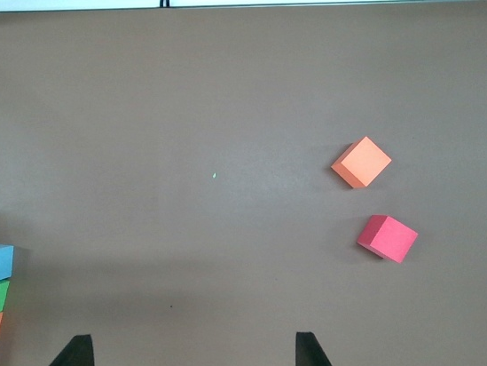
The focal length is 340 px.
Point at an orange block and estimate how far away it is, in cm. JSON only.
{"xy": [362, 162], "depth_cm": 57.7}
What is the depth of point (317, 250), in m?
0.641
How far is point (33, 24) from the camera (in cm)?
64.0
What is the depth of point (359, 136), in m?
0.636
